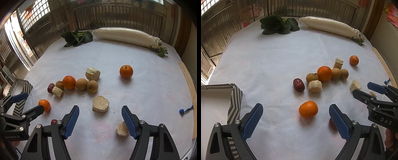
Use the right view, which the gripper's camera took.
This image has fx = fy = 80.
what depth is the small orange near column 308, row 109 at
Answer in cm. ~12.0 cm.
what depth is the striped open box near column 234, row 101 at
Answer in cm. ~11.6 cm.
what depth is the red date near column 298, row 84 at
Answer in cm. ~15.6 cm.
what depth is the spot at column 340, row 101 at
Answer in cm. ~16.0 cm.
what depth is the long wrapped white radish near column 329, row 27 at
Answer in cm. ~30.4 cm.
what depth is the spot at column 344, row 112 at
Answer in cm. ~14.7 cm.
